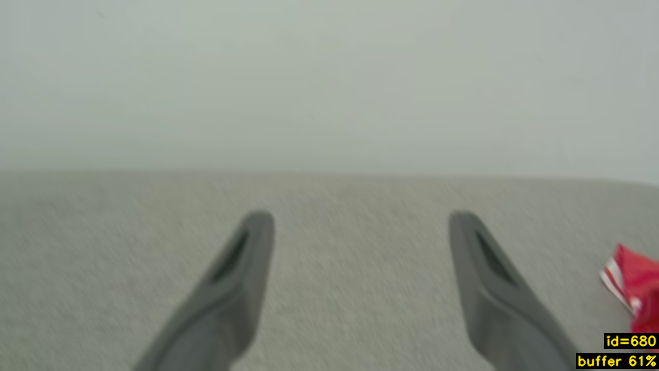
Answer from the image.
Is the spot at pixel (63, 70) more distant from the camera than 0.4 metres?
yes
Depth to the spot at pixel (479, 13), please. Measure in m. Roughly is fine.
0.55 metres
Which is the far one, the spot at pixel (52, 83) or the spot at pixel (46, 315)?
the spot at pixel (52, 83)
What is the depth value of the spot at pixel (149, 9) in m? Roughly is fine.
0.61 metres
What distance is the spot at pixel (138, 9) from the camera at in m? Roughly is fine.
0.61 metres
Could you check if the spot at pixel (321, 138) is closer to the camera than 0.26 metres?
no
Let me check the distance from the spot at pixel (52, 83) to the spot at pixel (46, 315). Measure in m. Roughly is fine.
0.49 metres
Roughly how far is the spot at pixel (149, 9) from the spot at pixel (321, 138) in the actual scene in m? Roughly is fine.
0.29 metres
